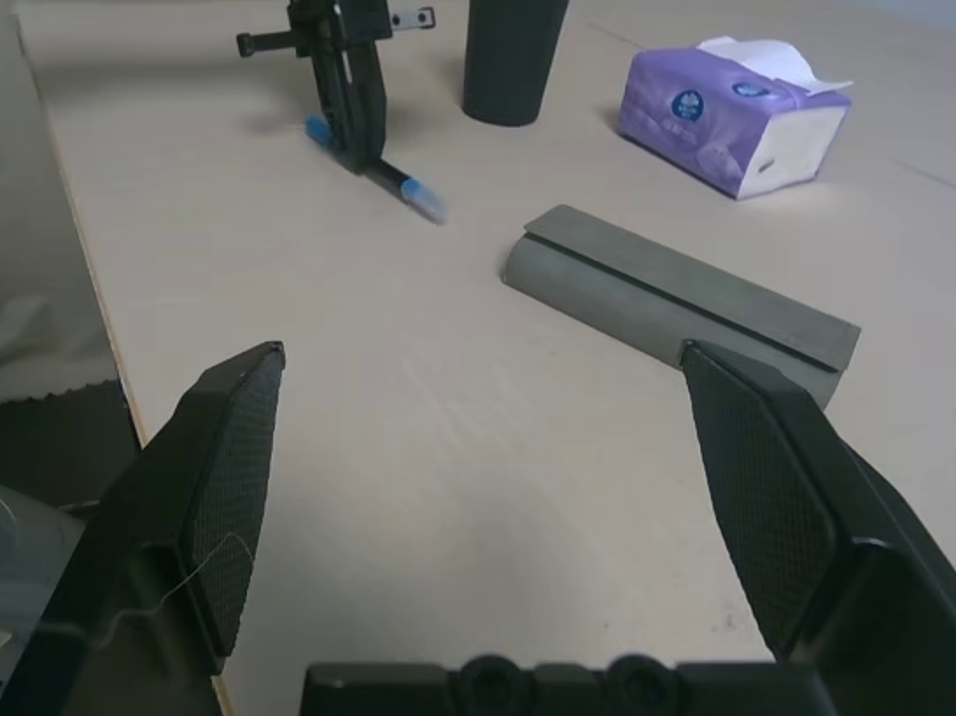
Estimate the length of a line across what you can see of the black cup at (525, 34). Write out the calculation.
Physical span ~ 6.4 cm
Edge pixels: (470, 18), (556, 44)
Span in pixels = sqrt((556 - 470)**2 + (44 - 18)**2) = 90 px
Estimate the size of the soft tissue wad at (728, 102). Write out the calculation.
Physical span ~ 14.9 cm
Edge pixels: (641, 54), (823, 155)
Span in pixels = sqrt((823 - 641)**2 + (155 - 54)**2) = 208 px
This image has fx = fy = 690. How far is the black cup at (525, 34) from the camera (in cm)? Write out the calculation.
Depth = focal length * physical span / span in pixels = 690 * 6.4 / 90 = 49.1 cm
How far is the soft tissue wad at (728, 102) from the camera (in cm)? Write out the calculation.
Depth = focal length * physical span / span in pixels = 690 * 14.9 / 208 = 49.4 cm
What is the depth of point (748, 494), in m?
0.101
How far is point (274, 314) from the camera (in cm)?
32.4
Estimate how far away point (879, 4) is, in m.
1.139
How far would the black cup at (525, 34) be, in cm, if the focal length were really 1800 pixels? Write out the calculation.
Depth = focal length * physical span / span in pixels = 1800 * 6.4 / 90 = 128.0 cm
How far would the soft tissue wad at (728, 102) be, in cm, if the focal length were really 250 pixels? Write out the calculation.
Depth = focal length * physical span / span in pixels = 250 * 14.9 / 208 = 17.9 cm
